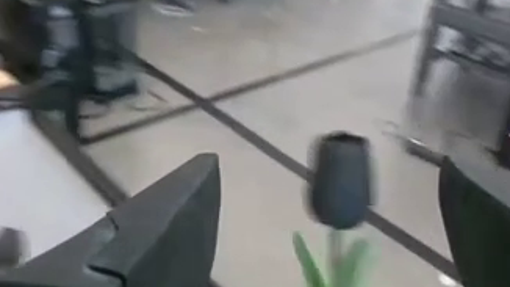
Q1. is there a dark tulip here
A1. yes

